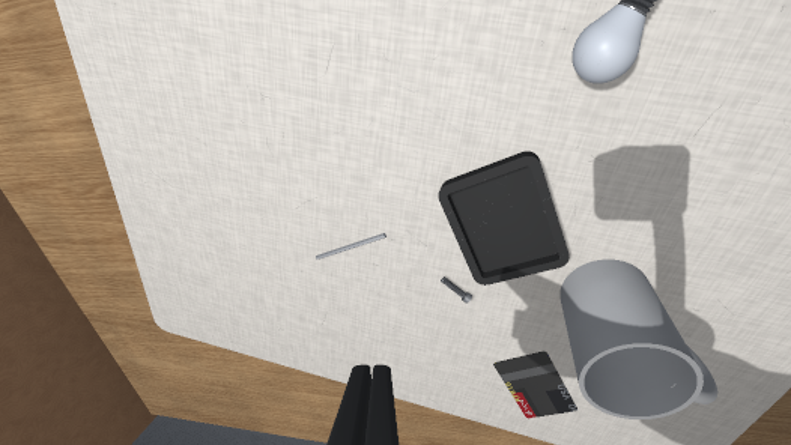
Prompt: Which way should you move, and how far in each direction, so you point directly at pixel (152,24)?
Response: left: 180 mm, up: 120 mm

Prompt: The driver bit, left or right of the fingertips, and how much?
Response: left: 37 mm

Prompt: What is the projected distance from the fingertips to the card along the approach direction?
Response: roughly 185 mm

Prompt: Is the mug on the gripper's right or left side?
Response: right

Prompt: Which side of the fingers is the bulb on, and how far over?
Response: right: 122 mm

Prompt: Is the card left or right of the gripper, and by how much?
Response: right: 145 mm

